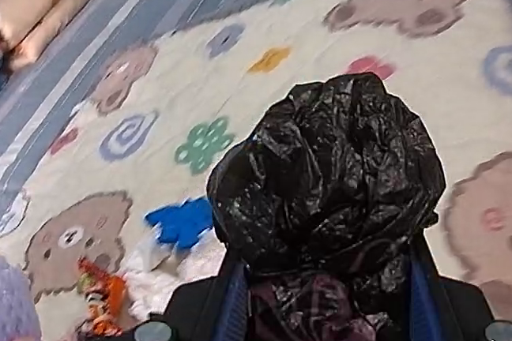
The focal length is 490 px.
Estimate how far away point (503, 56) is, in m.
0.549
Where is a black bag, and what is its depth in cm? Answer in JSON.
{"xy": [333, 213], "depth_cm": 10.9}
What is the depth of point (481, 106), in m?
0.496
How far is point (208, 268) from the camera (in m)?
0.460
